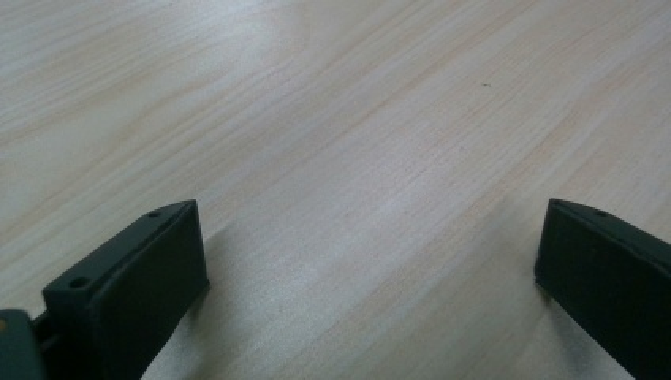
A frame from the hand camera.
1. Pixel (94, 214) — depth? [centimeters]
10.9
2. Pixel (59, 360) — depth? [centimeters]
5.4
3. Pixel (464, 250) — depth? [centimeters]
10.5
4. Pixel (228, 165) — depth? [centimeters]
11.7
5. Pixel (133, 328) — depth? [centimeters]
6.2
